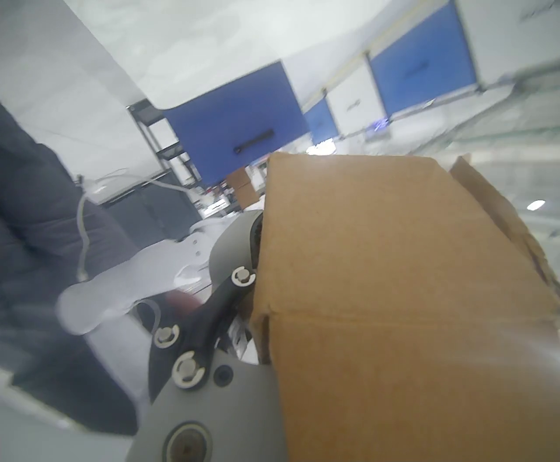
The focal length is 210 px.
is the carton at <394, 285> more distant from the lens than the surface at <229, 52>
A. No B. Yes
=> A.
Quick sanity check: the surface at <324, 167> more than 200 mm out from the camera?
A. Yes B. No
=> B.
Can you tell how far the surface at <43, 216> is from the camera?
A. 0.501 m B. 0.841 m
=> A.
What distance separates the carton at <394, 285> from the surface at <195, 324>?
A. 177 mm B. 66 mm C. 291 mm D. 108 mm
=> B.
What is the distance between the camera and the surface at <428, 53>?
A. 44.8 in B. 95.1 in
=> B.
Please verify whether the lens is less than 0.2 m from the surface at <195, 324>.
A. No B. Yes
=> B.
